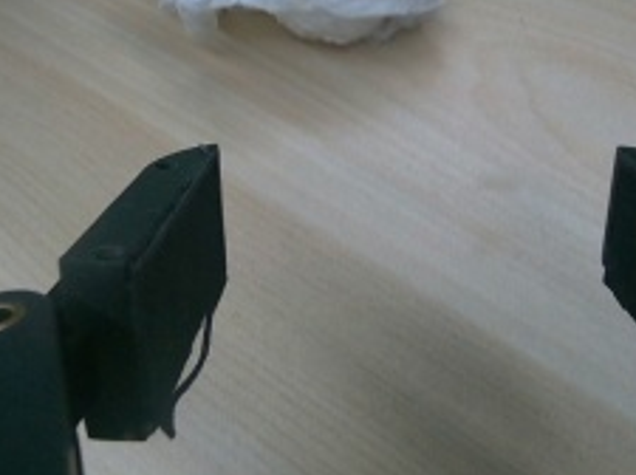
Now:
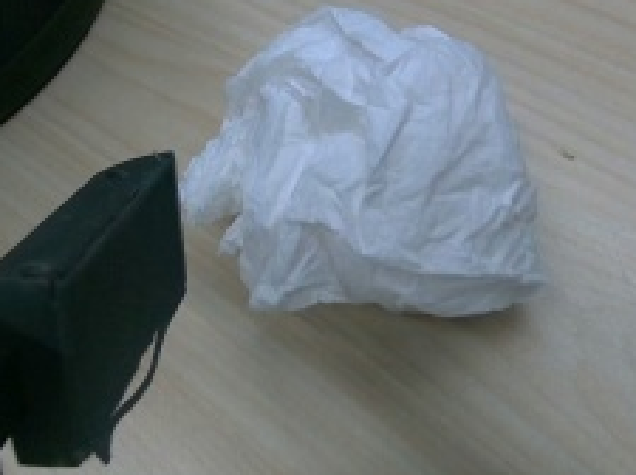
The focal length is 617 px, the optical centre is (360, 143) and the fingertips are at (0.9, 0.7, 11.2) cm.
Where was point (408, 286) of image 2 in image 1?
out of view
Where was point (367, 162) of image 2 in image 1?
out of view
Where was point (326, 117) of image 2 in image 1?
out of view
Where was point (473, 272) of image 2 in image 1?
out of view
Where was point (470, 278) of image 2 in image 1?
out of view
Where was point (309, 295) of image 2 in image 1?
out of view
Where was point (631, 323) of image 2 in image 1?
[525, 54]
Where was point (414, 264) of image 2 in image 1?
out of view
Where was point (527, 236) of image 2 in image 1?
out of view
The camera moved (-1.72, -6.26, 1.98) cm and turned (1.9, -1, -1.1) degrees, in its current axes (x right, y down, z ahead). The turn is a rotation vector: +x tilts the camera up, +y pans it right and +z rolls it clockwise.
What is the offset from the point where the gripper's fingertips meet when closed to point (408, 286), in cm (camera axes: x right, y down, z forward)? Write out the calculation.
Match in image 1: out of view, so can't triangulate
Depth: about 12.8 cm
Right of the camera = (x - centre x) * depth / focal length = (408 - 360) * 12.8 / 617 = 1.0 cm
Down from the camera = (y - centre y) * depth / focal length = (286 - 143) * 12.8 / 617 = 3.0 cm
From the fingertips = (right, down, depth) - fingertips = (1.0, 3.0, 12.8) - (0.9, 0.7, 11.2) = (0.1, 2.3, 1.6) cm
Would closing now pinch that exact spot? no
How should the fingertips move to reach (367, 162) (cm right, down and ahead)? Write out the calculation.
Match in image 1: out of view, so can't triangulate
Depth: about 12.8 cm
Right of the camera = (x - centre x) * depth / focal length = (367 - 360) * 12.8 / 617 = 0.1 cm
Down from the camera = (y - centre y) * depth / focal length = (162 - 143) * 12.8 / 617 = 0.4 cm
From the fingertips = (right, down, depth) - fingertips = (0.1, 0.4, 12.8) - (0.9, 0.7, 11.2) = (-0.8, -0.3, 1.6) cm
Would closing now pinch that exact spot? no
